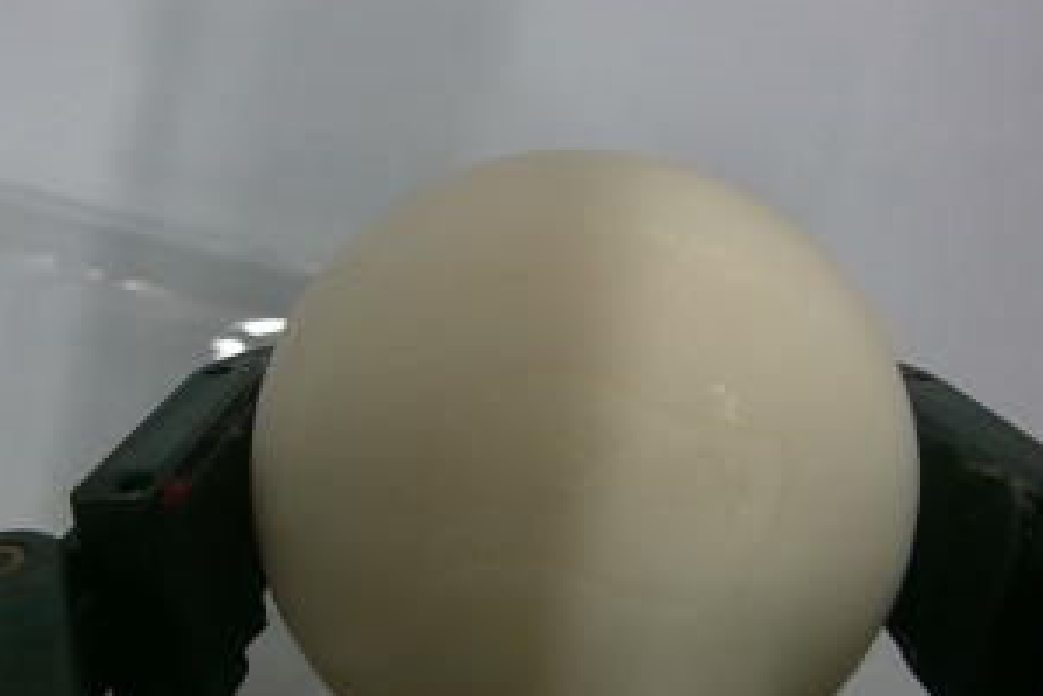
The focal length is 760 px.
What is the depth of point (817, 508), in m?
0.07
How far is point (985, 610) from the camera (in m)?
0.07
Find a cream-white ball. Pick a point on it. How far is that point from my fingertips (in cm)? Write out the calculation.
Where the fingertips would meet: at (551, 425), depth ~ 11.4 cm
Cream-white ball: at (586, 463), depth ~ 6.5 cm
Ahead = object depth - fingertip depth = 6.5 - 11.4 = -4.9 cm
Right of the fingertips ~ -0.1 cm
Down from the fingertips ~ 0.0 cm
Total distance = sqrt(ahead**2 + right**2 + down**2) = sqrt((-4.9)**2 + (-0.1)**2 + 0.0**2) = 4.9 cm
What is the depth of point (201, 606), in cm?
7.3
